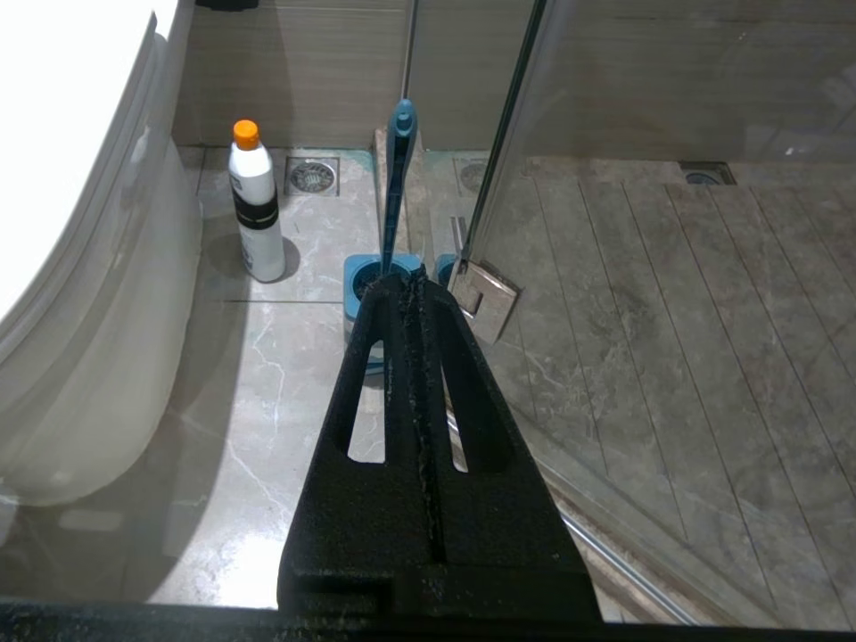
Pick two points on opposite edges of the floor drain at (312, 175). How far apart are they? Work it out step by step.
Real span: about 9.2 cm
Edges: (287, 175), (336, 176)
Span in pixels = sqrt((336 - 287)^2 + (176 - 175)^2) = 49 px
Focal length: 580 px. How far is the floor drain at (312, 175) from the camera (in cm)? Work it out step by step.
Depth = focal length * real span / span in pixels = 580 * 9.2 / 49 = 108.9 cm
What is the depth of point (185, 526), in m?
0.741
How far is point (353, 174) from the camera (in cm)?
109.2
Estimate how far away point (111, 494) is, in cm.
75.9
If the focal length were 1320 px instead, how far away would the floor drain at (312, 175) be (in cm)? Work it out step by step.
Depth = focal length * real span / span in pixels = 1320 * 9.2 / 49 = 247.8 cm
